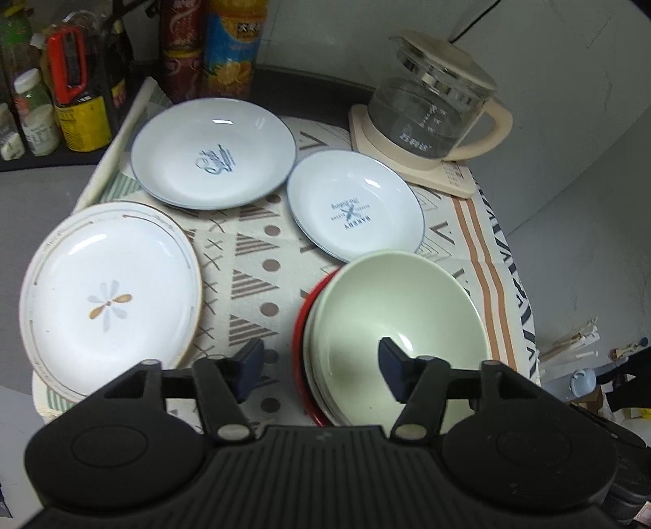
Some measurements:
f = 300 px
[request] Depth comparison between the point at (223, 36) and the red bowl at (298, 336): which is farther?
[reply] The point at (223, 36).
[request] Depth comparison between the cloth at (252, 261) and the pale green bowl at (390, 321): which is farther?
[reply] The cloth.
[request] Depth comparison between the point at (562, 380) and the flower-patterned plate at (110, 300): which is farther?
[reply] The point at (562, 380).
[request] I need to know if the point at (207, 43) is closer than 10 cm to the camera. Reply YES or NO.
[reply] NO.
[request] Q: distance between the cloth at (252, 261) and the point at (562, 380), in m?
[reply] 0.788 m.
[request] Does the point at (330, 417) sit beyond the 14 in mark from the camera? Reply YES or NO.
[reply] NO.
